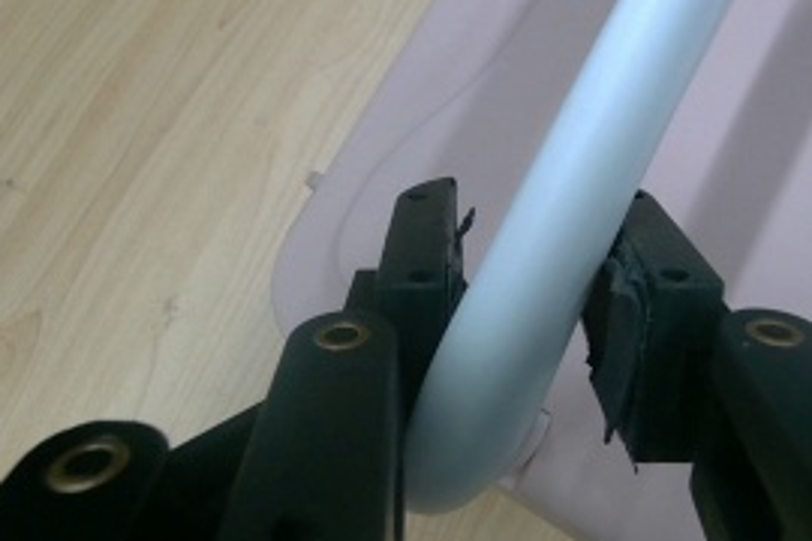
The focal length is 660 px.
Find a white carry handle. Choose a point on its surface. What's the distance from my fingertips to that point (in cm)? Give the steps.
Where the fingertips would meet: at (504, 221), depth ≈ 10.8 cm
White carry handle: at (500, 353), depth ≈ 8.9 cm
Ahead = object depth - fingertip depth = 8.9 - 10.8 = -1.9 cm
Right of the fingertips ≈ -0.1 cm
Down from the fingertips ≈ 1.9 cm
Straight-line distance = sqrt(ahead^2 + right^2 + down^2) = sqrt((-1.9)^2 + (-0.1)^2 + 1.9^2) = 2.7 cm
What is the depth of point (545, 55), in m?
0.21
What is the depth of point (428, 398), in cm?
8.9
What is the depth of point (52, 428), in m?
0.31
